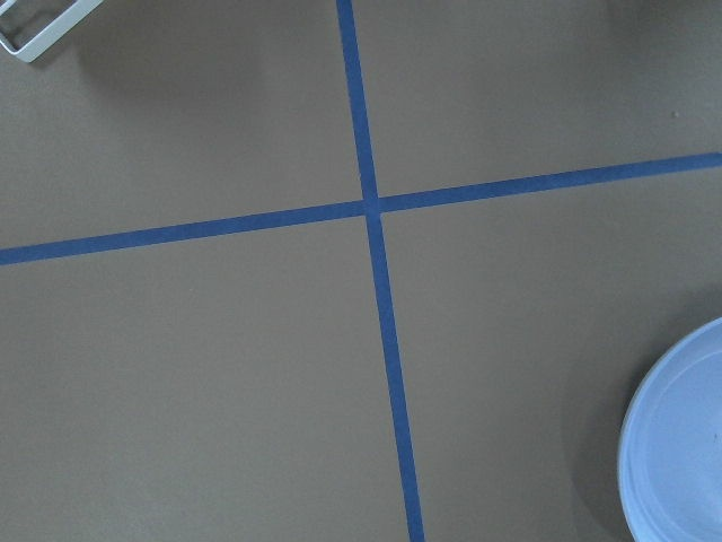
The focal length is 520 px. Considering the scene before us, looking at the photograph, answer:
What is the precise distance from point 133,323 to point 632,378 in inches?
12.93

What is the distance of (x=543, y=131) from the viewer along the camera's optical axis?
1.112ft

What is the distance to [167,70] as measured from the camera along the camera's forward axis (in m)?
0.330

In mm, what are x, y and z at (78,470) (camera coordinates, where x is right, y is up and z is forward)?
(-183, -127, 338)

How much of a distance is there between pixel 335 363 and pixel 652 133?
10.03 inches

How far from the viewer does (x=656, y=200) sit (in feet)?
1.127

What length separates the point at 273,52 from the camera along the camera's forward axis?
0.332m

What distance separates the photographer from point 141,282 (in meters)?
0.335

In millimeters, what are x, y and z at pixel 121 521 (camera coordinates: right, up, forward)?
(-156, -161, 340)

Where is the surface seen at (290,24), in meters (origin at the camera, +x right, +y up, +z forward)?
(-0.045, 0.158, 0.331)

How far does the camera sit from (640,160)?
0.342 metres

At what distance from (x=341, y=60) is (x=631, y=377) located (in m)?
0.281

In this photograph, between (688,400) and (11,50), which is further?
(688,400)

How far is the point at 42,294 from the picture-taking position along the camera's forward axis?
0.333m

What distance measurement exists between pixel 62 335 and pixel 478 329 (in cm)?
26.8

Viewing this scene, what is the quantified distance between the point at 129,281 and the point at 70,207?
0.195 ft

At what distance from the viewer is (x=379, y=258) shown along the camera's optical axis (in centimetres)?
33.9

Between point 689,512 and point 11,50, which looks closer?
point 11,50

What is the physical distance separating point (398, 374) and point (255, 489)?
0.120 m

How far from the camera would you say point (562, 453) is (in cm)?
34.9
